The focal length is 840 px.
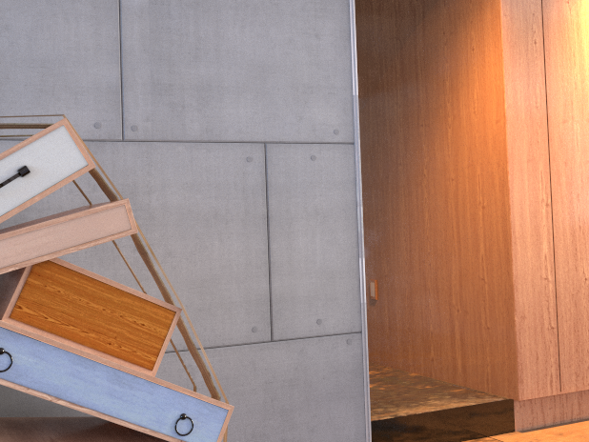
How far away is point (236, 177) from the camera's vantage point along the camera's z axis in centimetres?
292

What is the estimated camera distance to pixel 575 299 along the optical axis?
4.19 m

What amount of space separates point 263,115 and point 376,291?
2.45m

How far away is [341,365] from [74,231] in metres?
1.43

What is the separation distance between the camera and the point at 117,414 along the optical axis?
2.00 m

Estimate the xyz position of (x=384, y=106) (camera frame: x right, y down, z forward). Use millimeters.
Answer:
(542, -692, 5041)

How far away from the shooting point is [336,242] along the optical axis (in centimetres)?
308

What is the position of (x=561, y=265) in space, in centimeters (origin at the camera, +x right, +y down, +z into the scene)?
(133, 22, 416)

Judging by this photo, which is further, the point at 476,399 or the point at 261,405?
the point at 476,399

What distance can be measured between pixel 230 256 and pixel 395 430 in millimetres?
1385

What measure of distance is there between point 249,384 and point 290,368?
0.53ft

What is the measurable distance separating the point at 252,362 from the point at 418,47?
2437 millimetres

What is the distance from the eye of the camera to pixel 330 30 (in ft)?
10.1

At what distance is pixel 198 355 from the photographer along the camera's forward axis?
7.29 ft

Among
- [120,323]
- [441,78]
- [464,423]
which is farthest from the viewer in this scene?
[441,78]

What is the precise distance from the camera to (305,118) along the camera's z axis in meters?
3.04

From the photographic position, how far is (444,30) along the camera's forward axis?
4.46 meters

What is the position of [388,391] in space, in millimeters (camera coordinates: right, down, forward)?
(487, 877, 4387)

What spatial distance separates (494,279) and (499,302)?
12 cm

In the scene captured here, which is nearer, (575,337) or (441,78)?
(575,337)

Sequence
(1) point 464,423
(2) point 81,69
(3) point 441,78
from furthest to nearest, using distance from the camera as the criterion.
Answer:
(3) point 441,78, (1) point 464,423, (2) point 81,69

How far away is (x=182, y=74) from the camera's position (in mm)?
2843

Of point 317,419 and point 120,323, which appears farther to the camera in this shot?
point 317,419
